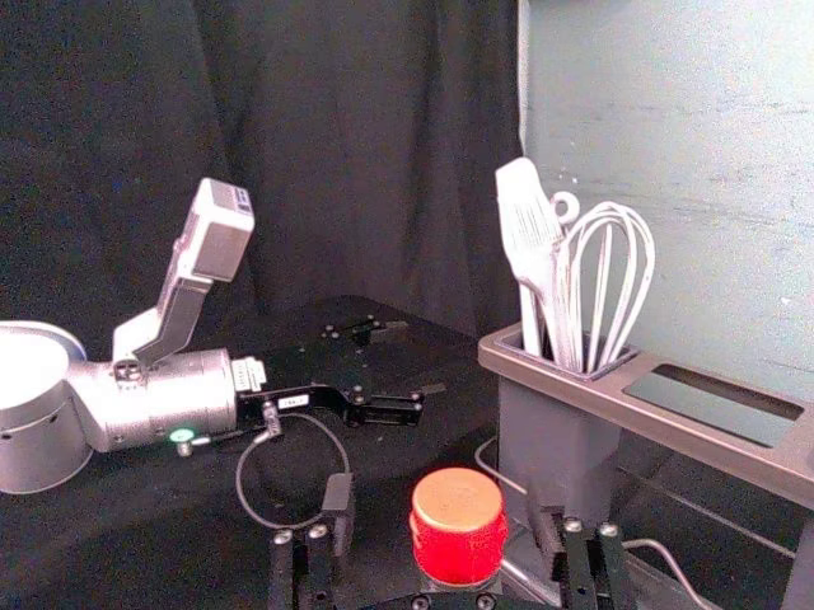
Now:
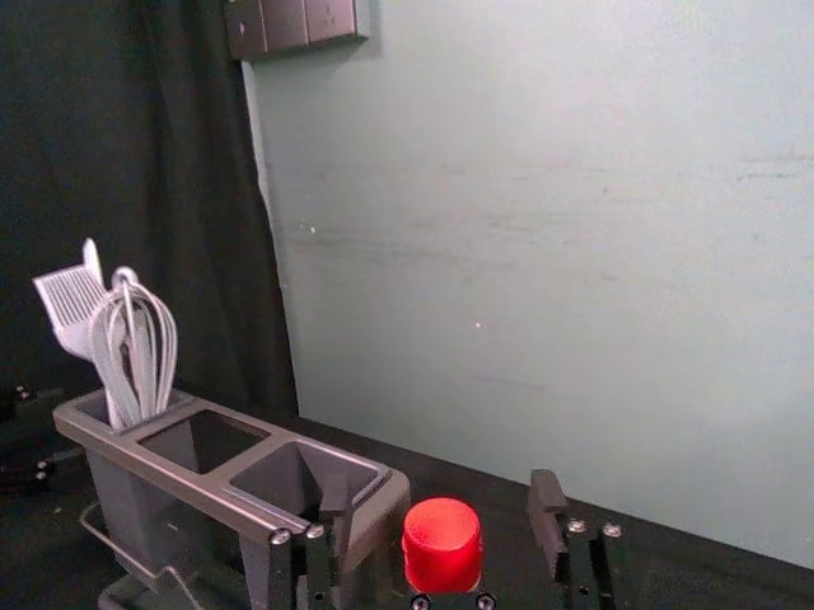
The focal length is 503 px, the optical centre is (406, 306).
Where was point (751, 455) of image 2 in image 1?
out of view
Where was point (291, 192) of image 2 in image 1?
[554, 139]
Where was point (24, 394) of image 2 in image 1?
[376, 323]
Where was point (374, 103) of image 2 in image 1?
[686, 31]
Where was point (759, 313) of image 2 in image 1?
out of view
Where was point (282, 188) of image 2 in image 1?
[543, 134]
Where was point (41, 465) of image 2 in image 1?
[414, 397]
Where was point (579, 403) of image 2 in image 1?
out of view
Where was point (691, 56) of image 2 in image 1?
out of view
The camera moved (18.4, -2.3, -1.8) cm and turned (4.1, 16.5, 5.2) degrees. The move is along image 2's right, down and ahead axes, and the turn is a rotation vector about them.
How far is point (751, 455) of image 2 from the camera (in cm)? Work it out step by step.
Match in image 1: out of view, so can't triangulate
Depth by eye ≈ 64.9 cm
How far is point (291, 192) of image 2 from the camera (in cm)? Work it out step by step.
Match in image 1: (554, 139)
Lens distortion: small
Corrected for the turn = (554, 139) rotated by (-4.1, -16.5, -5.2) degrees = (391, 178)
Parallax in x = 391 − 291 = 100 px
Pixels from centre = 391 − 406 = -15 px
Depth = (focal length × move right − pixels from centre × move ahead) / parallax = (503 × 18.4 − (-15) × (-1.8)) / 100 = (9255.2 − 27) / 100 = 9228.2 / 100 = 92.3 cm
